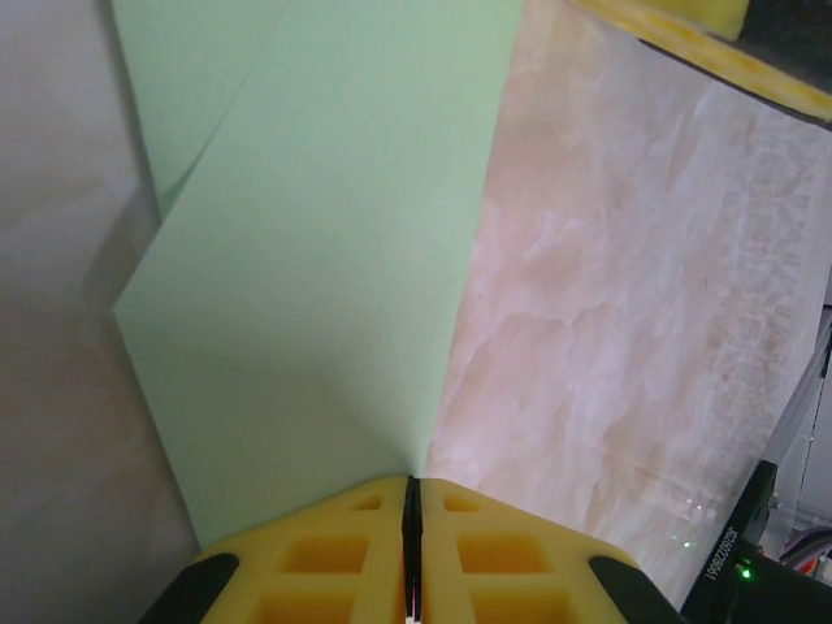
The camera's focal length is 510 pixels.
Input: Measure the gap from the fingertips to the green sheet near (287, 308). No need to be exact.
Output: 46 mm
